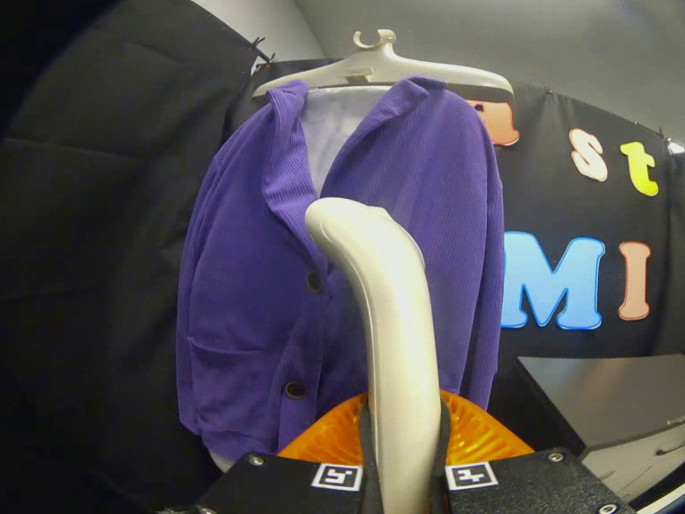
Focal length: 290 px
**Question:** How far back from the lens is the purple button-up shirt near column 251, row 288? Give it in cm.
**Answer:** 30.2 centimeters

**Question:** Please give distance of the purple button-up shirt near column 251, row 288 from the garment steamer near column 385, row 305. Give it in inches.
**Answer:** 8.6 inches

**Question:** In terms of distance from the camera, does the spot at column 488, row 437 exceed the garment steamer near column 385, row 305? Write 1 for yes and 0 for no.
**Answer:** 0

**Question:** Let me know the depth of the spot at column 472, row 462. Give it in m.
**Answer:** 0.063 meters

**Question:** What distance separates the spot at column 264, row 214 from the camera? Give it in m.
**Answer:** 0.298 meters

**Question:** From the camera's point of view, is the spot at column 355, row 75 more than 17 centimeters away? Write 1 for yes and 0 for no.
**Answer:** 1

